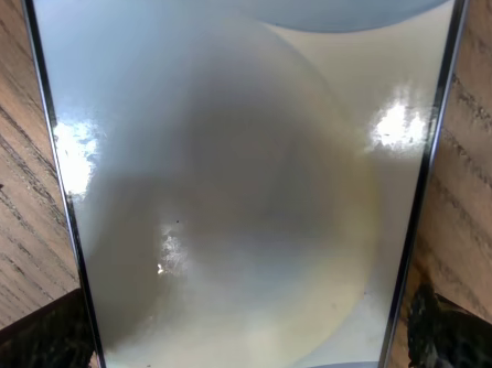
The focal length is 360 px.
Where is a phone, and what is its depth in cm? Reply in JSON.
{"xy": [244, 97], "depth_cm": 7.3}
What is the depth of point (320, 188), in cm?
8.0
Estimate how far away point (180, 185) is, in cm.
8.0
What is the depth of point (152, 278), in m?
0.088
